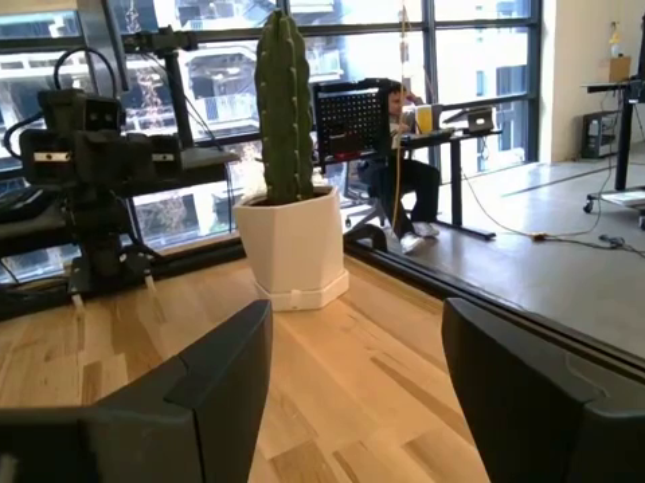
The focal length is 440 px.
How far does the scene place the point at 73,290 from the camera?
2.150 ft

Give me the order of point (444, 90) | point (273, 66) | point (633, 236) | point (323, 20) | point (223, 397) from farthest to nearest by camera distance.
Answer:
point (444, 90), point (323, 20), point (633, 236), point (273, 66), point (223, 397)

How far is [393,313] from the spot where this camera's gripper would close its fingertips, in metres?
0.439

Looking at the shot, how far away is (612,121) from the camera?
18.905 feet

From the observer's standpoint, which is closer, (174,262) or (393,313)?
(393,313)

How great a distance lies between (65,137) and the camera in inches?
19.12

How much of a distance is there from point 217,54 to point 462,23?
2864 mm

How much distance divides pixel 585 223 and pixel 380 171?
1.770m

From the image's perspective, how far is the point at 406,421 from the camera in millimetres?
356

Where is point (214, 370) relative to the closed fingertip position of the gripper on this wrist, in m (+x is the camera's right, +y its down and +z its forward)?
(-0.026, 0.001, -0.040)

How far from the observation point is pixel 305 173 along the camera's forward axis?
569 millimetres

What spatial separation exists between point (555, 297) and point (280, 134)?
2.365m

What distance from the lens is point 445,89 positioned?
16.171 feet

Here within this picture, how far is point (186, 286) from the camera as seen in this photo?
0.692 meters

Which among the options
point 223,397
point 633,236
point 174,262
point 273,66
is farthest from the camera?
point 633,236

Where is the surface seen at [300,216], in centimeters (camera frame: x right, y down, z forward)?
(-2.7, -3.0, 53.7)

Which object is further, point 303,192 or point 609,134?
point 609,134

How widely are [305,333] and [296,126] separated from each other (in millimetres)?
251

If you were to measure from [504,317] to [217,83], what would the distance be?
358.5cm

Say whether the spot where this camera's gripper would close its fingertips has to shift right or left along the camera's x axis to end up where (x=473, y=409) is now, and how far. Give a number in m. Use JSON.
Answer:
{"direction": "right", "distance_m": 0.022}

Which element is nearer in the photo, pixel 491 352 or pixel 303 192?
pixel 491 352

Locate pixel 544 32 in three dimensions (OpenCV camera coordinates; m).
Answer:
(2.669, -2.511, 5.257)

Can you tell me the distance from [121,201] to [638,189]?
4.552 metres

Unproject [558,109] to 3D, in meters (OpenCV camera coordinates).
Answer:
(2.944, -1.654, 5.474)

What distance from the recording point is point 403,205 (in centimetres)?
363.5

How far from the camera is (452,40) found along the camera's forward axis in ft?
15.823

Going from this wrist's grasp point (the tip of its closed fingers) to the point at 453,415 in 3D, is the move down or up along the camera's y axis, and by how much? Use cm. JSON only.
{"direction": "down", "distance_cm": 12.3}
